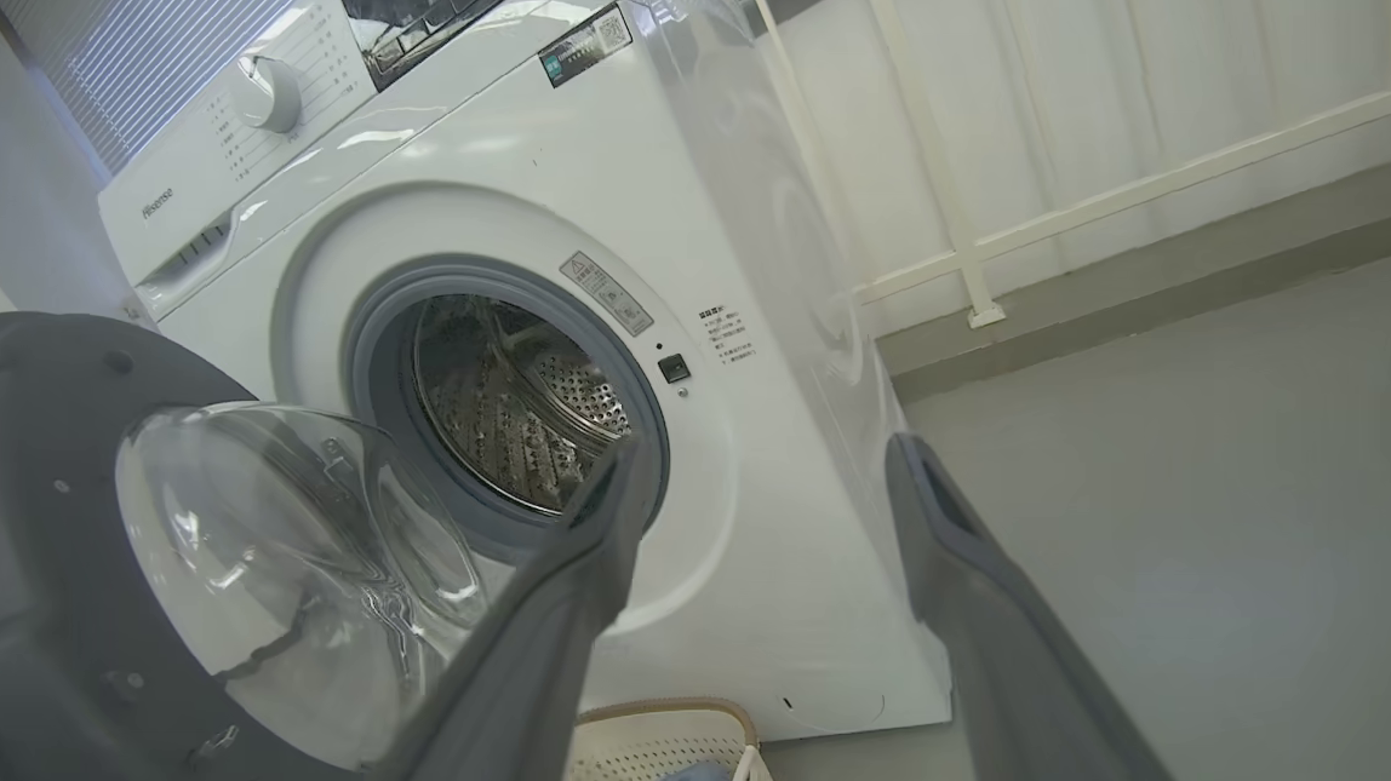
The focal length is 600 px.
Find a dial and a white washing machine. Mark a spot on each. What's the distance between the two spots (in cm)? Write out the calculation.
Dial: pixel (267, 97), depth ≈ 44.8 cm
White washing machine: pixel (465, 224), depth ≈ 47.0 cm
Gap across the image ≈ 17.6 cm
Depth gap = 47.0 - 44.8 = 2.2 cm
Straight-line distance = √(gap across the image² + depth gap²) = √(17.6² + 2.2²) = 17.7 cm
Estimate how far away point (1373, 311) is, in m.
0.865
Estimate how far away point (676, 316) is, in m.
0.450
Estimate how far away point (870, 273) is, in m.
1.306
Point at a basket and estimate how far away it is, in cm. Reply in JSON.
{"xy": [644, 739], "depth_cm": 62.5}
